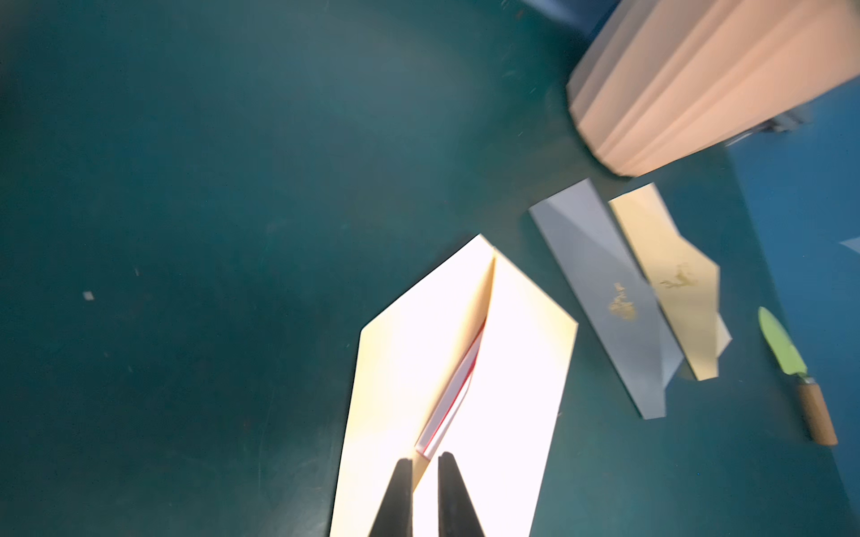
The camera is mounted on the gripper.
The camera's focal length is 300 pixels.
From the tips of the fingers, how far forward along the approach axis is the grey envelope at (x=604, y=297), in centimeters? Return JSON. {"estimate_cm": 18.7}
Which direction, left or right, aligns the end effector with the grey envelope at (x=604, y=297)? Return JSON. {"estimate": "right"}
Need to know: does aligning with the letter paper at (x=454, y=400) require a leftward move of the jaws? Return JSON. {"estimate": false}
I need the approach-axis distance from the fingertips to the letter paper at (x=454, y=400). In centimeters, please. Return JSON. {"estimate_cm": 8.5}
